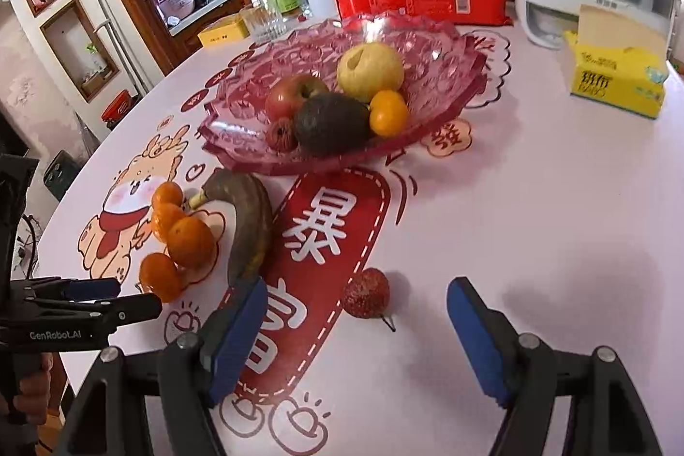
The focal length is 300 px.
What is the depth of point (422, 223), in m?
0.216
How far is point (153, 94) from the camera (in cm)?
56.9
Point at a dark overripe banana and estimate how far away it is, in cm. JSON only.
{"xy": [252, 219], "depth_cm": 21.9}
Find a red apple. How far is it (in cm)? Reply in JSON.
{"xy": [291, 93], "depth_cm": 25.9}
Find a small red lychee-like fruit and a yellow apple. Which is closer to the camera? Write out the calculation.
Small red lychee-like fruit: pixel (366, 293), depth ≈ 16.6 cm
Yellow apple: pixel (370, 69), depth ≈ 26.2 cm
Depths: 16.6 < 26.2
Closer: small red lychee-like fruit
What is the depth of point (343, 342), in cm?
17.7
